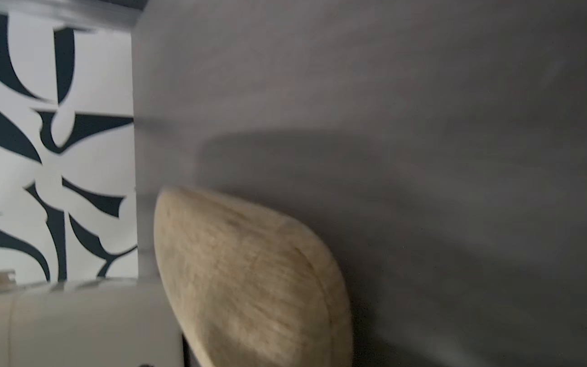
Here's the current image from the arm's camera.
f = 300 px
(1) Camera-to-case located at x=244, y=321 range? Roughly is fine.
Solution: 9 cm, roughly.
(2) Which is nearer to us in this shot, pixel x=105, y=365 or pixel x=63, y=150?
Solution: Pixel x=105, y=365 is in front.
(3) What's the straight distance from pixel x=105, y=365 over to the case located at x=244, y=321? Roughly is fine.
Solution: Estimated: 21 cm.
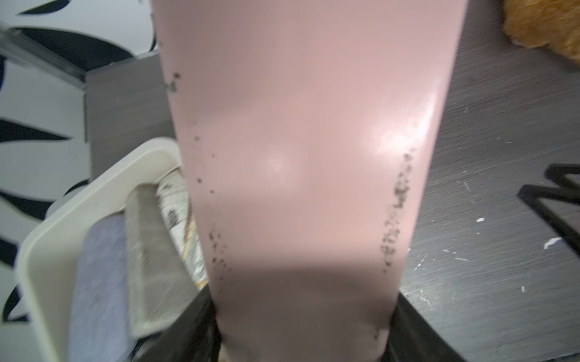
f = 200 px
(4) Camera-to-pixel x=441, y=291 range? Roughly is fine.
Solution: 34 cm, roughly.
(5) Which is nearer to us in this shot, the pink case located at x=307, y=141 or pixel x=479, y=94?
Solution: The pink case located at x=307, y=141 is in front.
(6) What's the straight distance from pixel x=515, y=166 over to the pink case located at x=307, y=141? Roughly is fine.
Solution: Estimated: 50 cm.
